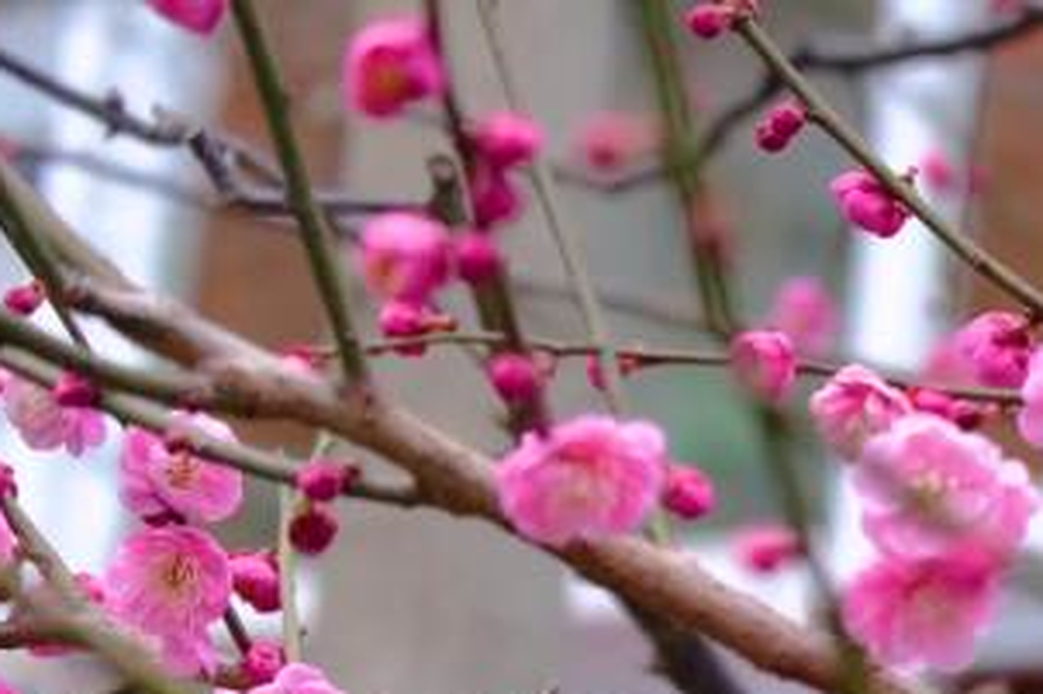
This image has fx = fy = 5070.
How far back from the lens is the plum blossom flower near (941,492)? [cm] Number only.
67.7
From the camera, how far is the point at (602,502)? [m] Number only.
0.661
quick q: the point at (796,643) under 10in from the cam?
No
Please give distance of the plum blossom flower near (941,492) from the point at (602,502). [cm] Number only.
4.6
